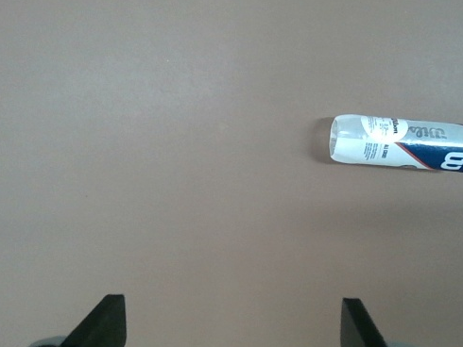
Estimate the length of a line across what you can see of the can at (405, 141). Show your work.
Actual span ~ 7.0 cm
Opposite edges: (403, 166), (407, 119)
Apparent span = sqrt((407 - 403)**2 + (166 - 119)**2) = 47 px
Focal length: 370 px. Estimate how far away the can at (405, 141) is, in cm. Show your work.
Depth = focal length * actual span / apparent span = 370 * 7.0 / 47 = 55.1 cm
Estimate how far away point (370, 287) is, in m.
0.650
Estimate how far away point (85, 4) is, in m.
0.582
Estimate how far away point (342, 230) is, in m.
0.634
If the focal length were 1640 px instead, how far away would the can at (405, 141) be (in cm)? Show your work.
Depth = focal length * actual span / apparent span = 1640 * 7.0 / 47 = 244.3 cm
